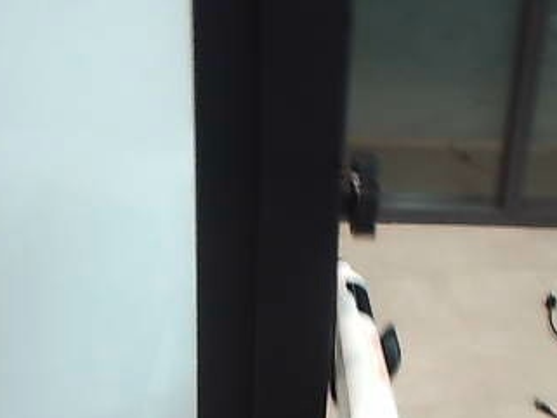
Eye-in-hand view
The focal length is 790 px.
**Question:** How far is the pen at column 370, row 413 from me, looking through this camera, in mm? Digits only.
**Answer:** 189

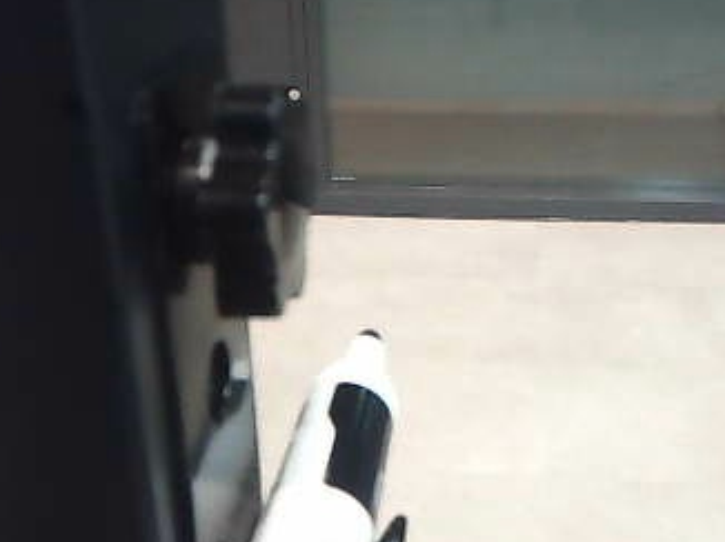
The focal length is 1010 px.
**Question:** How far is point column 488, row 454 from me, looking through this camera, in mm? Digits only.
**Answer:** 1479

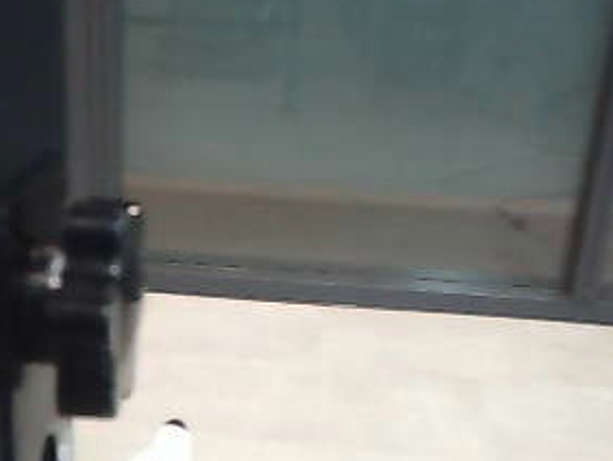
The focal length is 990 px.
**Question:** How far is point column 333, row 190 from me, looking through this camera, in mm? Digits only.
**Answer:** 2174

